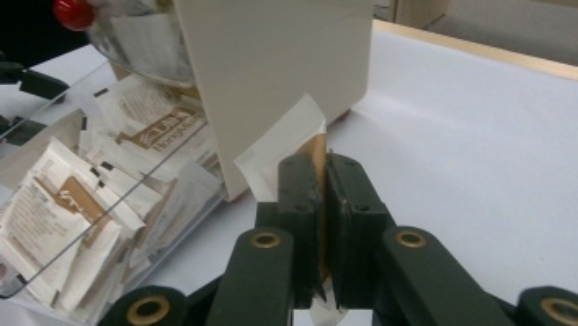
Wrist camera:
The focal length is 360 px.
Prompt: how far is pixel 164,20 from pixel 562,170 in real life
A) 11.0in
B) 24.0in
Response: A

Prompt: How far back from the lens is pixel 562,170?
A) 4.9in
B) 20.8in
C) 42.9in
D) 10.0in
Response: D

Prompt: So how far away from us is pixel 214,246 in this picture?
A) 8.9in
B) 15.9in
Response: A

Prompt: Of pixel 337,183 and pixel 141,137, which has the smaller depth?
A) pixel 337,183
B) pixel 141,137
Response: A

Prompt: Please tell me whether pixel 164,20 or pixel 386,111 is farther from the camera.
A) pixel 164,20
B) pixel 386,111
Response: B

Prompt: From the viewpoint of this shot, is pixel 232,49 under 20in away?
A) No
B) Yes
Response: B

Prompt: how far pixel 232,49 from pixel 141,137
A) 1.3in
B) 2.1in
C) 3.3in
D) 0.8in
Response: C

